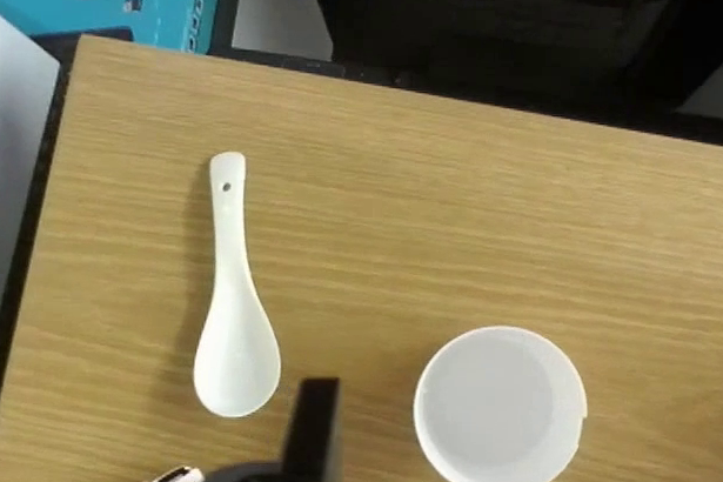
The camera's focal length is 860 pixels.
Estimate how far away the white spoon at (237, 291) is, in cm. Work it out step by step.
True span ≈ 13.5 cm
Endpoints: (237, 153), (237, 417)
Span in pixels = 417 - 153 = 264 px
Distance = focal length · true span / span in pixels = 860 · 13.5 / 264 = 44.0 cm
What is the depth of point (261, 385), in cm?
43.3
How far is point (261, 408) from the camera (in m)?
0.45
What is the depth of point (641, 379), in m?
0.44
